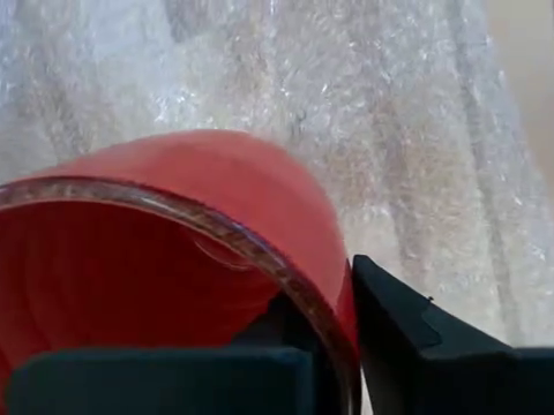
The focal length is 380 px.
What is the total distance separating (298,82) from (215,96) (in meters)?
0.04

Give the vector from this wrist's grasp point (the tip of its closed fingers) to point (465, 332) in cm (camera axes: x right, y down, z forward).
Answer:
(1.3, 0.1, -4.7)

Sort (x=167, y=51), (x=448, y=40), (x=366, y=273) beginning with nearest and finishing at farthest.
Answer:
(x=366, y=273)
(x=448, y=40)
(x=167, y=51)

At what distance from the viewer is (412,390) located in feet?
0.20

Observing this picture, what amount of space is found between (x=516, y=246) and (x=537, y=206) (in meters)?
0.02

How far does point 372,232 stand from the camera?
0.625 feet

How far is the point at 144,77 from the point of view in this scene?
0.667 ft

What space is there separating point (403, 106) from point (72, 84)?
0.584ft

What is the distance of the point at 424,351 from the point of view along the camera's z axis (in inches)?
2.23

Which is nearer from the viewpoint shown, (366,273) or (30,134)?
(366,273)

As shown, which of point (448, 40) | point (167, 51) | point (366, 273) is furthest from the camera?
point (167, 51)

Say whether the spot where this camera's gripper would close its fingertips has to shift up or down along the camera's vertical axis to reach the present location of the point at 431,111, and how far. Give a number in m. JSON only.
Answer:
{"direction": "up", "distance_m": 0.066}

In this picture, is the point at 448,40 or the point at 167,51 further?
the point at 167,51

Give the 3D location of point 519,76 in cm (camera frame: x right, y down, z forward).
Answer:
(11.1, -6.0, 16.1)

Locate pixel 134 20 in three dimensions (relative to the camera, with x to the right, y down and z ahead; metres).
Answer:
(-0.073, -0.097, 0.199)

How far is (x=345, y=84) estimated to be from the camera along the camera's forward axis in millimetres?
180

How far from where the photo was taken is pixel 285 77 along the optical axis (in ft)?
0.61

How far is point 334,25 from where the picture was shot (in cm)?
17.6

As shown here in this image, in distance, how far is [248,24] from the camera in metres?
0.19

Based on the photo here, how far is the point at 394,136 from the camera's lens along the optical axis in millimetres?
179

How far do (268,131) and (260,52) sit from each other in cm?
3.9

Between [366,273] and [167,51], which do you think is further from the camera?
[167,51]

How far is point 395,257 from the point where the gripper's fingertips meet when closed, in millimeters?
92

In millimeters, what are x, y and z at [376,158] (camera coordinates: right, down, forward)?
(50, -24, 183)

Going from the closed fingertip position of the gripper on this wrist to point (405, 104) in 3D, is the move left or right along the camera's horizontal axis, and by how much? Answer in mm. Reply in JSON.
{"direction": "right", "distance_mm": 43}

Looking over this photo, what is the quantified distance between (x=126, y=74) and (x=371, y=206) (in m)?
0.15

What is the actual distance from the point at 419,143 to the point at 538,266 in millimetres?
85
